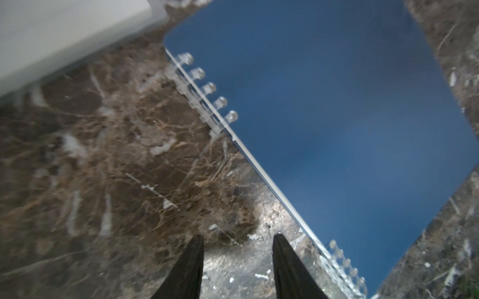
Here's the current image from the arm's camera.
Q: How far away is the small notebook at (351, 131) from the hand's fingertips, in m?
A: about 0.103 m
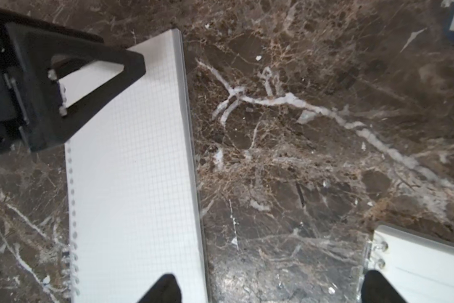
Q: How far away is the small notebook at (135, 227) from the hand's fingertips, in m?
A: about 0.195 m
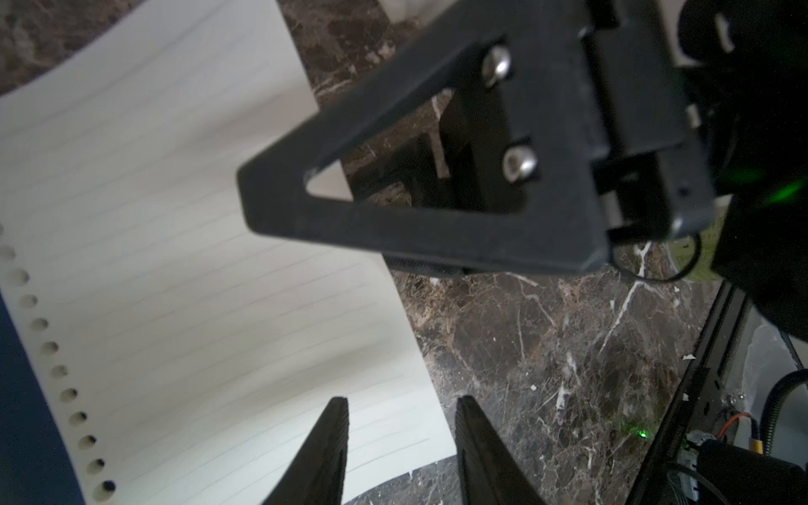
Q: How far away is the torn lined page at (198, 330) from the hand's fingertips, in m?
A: about 0.109 m
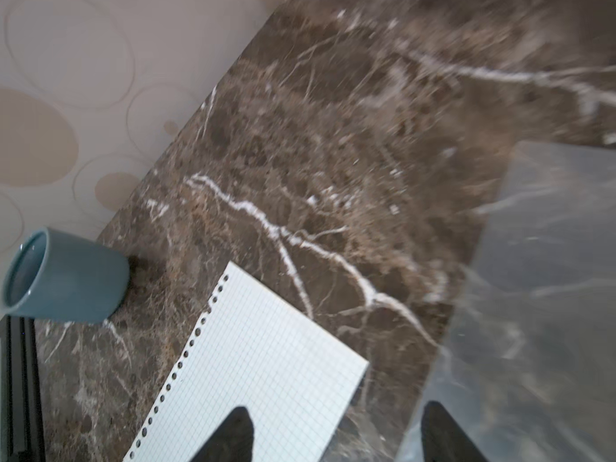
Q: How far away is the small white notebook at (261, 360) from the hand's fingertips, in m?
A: about 0.133 m
